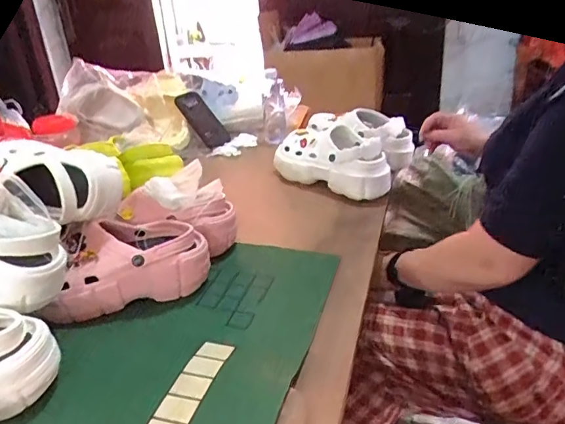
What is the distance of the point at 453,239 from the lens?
0.680 meters

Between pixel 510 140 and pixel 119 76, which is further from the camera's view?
pixel 119 76

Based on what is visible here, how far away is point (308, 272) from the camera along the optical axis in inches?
27.97

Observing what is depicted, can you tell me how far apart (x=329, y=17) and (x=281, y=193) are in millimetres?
1395

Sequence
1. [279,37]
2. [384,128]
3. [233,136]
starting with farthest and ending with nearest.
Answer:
[279,37], [233,136], [384,128]

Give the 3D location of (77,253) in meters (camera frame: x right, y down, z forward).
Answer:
(-0.273, 0.054, 0.636)

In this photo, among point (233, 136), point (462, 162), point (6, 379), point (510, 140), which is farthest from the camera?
point (233, 136)

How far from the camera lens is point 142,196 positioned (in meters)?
0.711

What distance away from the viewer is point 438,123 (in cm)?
88.0

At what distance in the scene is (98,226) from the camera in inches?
25.28

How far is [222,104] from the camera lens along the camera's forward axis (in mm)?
1271

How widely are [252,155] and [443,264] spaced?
21.49 inches

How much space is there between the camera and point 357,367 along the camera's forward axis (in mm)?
822

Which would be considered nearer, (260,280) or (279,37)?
(260,280)

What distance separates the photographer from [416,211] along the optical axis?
1.147 m

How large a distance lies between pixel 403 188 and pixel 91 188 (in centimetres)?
75.5

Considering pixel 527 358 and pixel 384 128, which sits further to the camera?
pixel 384 128

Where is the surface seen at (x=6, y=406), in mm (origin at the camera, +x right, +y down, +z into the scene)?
(-277, 195, 480)

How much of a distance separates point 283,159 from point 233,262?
0.341 metres

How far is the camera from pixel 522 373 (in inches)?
26.96

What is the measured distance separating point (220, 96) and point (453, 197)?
637 mm

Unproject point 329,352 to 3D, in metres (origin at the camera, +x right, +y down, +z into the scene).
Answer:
(0.054, 0.163, 0.558)

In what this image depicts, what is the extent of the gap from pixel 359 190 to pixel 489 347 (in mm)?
340
